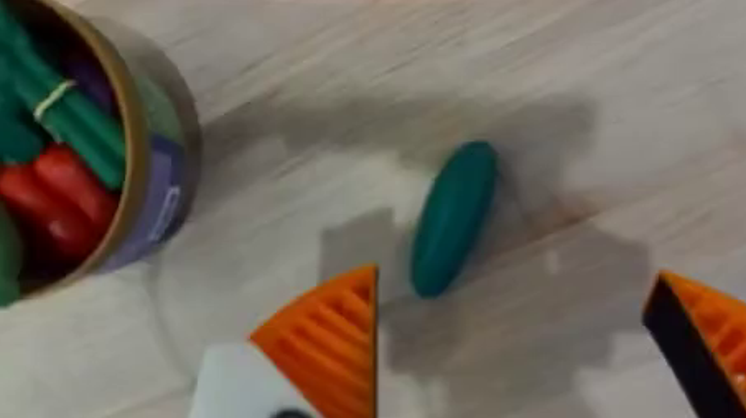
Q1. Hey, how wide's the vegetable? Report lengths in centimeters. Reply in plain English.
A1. 3.4 cm or so.

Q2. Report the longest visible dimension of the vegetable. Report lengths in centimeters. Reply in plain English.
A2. Roughly 8.8 cm at its longest.

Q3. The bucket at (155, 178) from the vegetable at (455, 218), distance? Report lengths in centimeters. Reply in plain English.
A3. Looks like 15.5 cm.

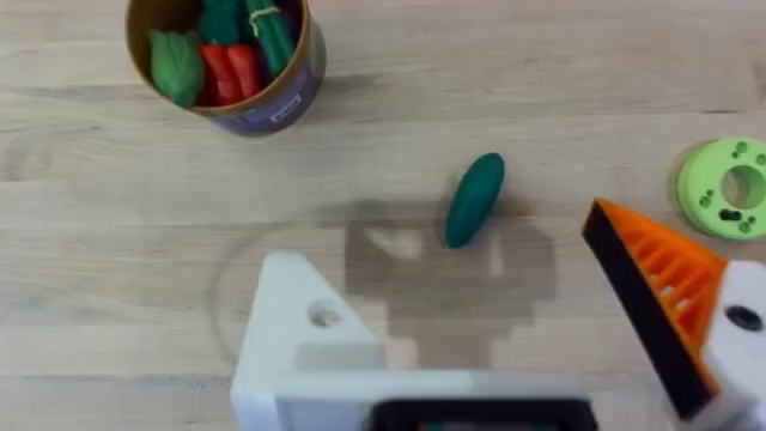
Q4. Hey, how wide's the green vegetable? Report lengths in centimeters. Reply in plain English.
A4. 3.5 cm or so.

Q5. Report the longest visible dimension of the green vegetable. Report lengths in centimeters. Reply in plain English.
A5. Roughly 9.1 cm at its longest.

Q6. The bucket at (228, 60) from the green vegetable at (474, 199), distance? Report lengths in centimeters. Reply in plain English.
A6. Looks like 23.4 cm.

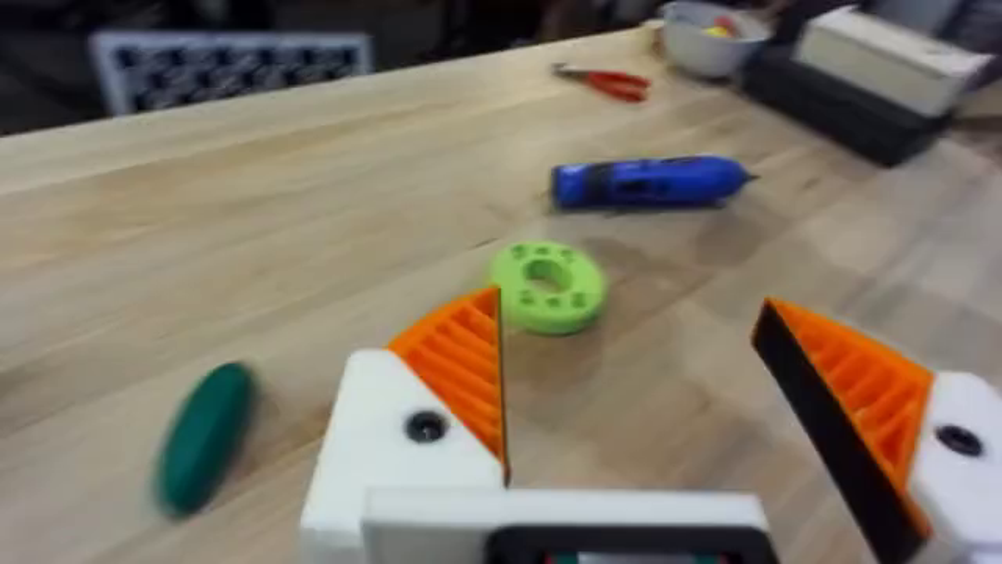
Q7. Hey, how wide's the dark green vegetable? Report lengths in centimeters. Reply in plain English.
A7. 3.6 cm or so.

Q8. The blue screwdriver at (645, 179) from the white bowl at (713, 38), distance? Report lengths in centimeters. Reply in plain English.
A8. Looks like 36.8 cm.

